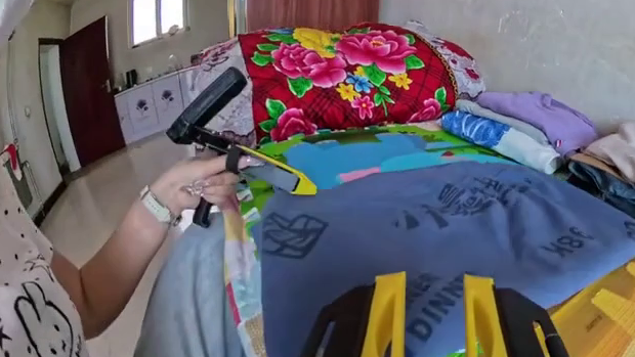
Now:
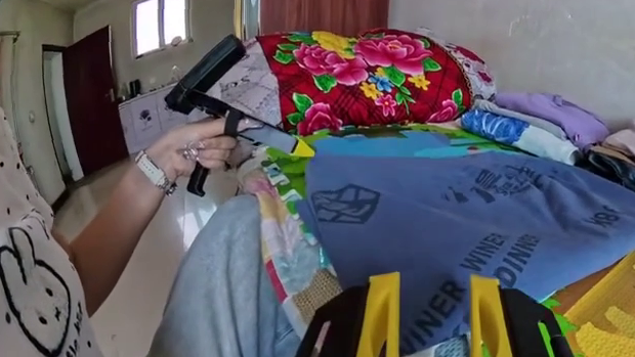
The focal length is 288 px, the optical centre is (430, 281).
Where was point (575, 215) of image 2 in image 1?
[533, 241]
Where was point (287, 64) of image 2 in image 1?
[263, 67]
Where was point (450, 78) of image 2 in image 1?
[433, 76]
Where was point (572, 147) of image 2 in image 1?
[552, 153]
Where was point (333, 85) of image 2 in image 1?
[308, 88]
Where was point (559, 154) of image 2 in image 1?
[538, 161]
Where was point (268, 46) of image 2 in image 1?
[248, 47]
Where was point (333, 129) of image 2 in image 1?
[307, 134]
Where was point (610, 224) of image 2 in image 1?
[571, 252]
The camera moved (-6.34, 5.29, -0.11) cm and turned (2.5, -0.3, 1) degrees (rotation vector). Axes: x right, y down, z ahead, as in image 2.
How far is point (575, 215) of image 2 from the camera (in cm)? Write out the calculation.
In image 1: (533, 241)
Lens distortion: too large to triangulate
Depth ~ 36.7 cm
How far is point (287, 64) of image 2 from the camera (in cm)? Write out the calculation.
In image 1: (263, 67)
Lens distortion: too large to triangulate
Depth ~ 61.1 cm
